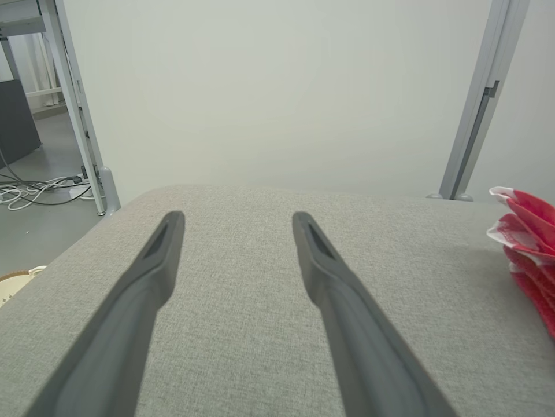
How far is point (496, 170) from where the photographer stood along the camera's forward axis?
713 millimetres

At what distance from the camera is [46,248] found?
3.161 feet

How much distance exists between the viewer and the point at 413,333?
0.760 feet

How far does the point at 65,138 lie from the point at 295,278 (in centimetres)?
239.4

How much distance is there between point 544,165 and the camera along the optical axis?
0.69 meters

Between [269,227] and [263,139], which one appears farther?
[263,139]

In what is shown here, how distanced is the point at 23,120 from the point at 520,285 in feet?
7.66

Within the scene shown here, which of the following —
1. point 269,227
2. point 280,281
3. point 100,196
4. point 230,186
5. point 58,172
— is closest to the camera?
point 280,281

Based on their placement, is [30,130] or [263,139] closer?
[263,139]

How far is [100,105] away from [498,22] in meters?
0.99

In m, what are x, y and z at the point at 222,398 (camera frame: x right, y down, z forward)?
(-0.036, 0.125, 0.186)

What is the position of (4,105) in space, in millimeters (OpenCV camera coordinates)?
(-1592, -601, 1447)

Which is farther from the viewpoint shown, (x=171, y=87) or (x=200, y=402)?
(x=171, y=87)

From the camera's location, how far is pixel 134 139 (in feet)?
2.75

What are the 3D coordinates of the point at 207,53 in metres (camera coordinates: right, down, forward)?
(-0.172, -0.381, 0.674)

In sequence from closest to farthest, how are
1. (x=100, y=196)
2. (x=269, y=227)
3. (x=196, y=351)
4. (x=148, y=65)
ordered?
(x=196, y=351), (x=269, y=227), (x=148, y=65), (x=100, y=196)

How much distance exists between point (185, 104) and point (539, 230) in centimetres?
74.9

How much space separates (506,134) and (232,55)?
649mm

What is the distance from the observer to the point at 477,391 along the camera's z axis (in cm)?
19.6

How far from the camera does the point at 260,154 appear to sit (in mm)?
780

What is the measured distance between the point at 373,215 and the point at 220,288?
0.23 meters

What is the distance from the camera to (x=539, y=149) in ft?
2.20

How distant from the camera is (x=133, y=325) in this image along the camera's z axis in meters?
0.06
